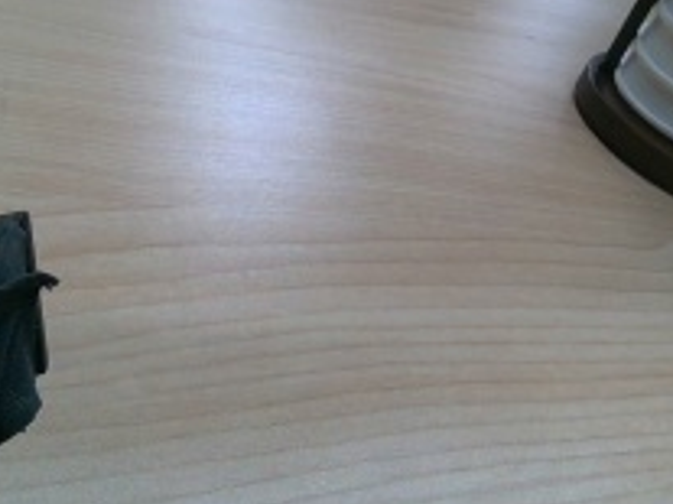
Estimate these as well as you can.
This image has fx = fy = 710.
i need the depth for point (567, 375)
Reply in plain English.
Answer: Roughly 17.9 cm from the viewpoint.
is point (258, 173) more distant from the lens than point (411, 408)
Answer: Yes.
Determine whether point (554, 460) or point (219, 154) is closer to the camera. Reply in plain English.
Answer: Point (554, 460) sits closer.
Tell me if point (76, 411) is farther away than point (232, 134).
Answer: No.
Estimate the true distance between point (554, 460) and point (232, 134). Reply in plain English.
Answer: Estimated: 12.3 cm.
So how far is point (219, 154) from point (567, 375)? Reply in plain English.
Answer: About 11.0 cm.
